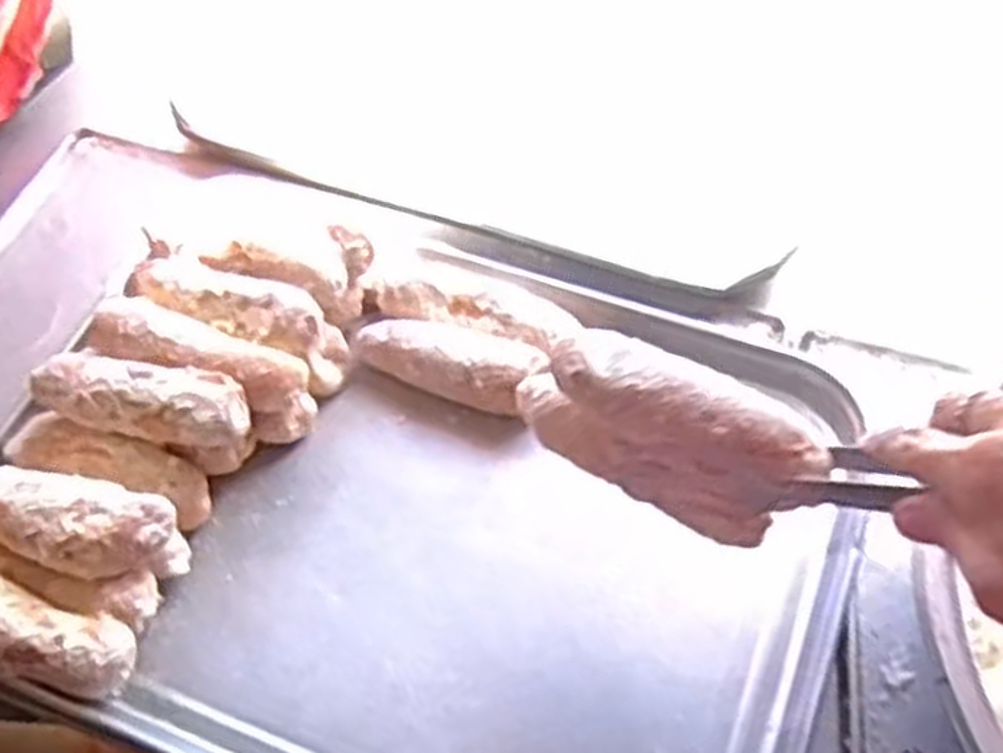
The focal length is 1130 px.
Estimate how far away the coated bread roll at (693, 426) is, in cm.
42.8
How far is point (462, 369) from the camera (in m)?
0.575
